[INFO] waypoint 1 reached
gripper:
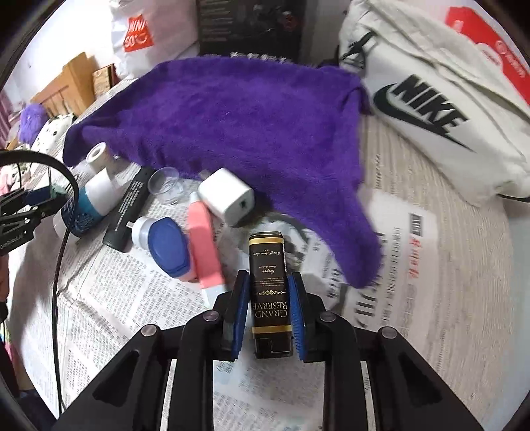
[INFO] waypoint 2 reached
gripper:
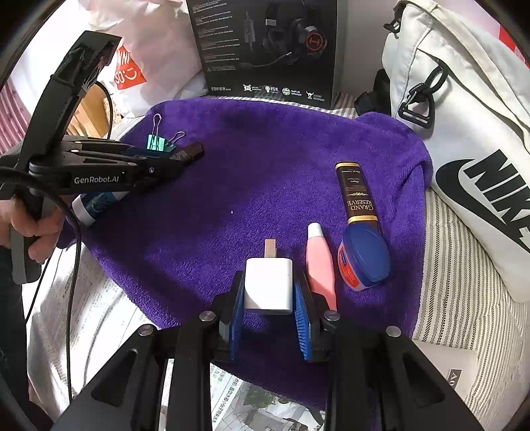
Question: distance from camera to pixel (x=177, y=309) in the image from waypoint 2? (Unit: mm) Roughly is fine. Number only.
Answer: 120

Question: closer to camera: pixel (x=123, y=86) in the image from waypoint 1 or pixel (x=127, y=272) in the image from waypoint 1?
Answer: pixel (x=127, y=272) in the image from waypoint 1

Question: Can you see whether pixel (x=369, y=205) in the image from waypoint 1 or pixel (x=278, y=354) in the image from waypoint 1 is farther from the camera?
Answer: pixel (x=369, y=205) in the image from waypoint 1

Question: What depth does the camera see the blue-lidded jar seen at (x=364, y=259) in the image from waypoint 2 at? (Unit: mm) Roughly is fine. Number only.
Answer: 96

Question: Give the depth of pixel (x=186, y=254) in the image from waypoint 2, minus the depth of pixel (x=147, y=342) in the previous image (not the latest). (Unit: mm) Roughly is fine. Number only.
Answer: 86

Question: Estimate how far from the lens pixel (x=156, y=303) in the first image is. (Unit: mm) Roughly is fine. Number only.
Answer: 115

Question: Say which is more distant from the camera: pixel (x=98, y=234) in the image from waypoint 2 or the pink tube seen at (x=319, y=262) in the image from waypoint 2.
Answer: pixel (x=98, y=234) in the image from waypoint 2

